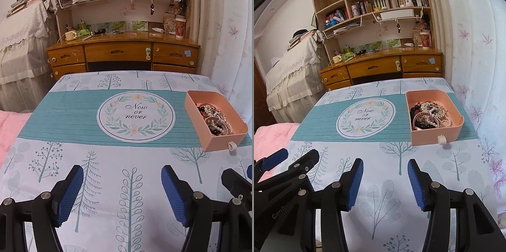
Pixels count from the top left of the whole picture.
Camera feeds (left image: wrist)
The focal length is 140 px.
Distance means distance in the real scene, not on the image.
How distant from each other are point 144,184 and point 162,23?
147.4 cm

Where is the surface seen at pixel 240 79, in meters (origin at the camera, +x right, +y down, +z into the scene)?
(0.496, -0.202, 0.442)

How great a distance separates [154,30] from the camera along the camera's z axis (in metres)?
1.176

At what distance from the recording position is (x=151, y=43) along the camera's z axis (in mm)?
845

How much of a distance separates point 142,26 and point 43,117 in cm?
134.0

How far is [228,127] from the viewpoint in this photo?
306 mm

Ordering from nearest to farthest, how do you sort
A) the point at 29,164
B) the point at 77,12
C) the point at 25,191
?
the point at 25,191 < the point at 29,164 < the point at 77,12

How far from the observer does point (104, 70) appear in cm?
103.1

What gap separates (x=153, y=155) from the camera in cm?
27.4

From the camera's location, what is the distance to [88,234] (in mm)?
168

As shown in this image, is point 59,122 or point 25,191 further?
point 59,122

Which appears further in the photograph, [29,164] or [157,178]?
[29,164]

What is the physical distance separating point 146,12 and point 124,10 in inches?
8.67

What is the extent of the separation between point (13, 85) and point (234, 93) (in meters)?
1.713

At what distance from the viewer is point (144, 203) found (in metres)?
0.206

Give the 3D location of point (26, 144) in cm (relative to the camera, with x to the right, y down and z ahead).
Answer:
(-25.9, 4.8, 30.1)

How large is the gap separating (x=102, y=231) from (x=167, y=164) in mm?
170

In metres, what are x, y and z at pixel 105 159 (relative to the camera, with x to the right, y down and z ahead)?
(-0.040, 0.065, 0.272)

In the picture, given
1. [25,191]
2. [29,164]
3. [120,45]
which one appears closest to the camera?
[25,191]

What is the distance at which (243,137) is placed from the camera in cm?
24.2

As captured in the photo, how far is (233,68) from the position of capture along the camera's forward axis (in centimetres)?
48.3

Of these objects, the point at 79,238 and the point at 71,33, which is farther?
the point at 71,33

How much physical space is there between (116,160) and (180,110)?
225 millimetres
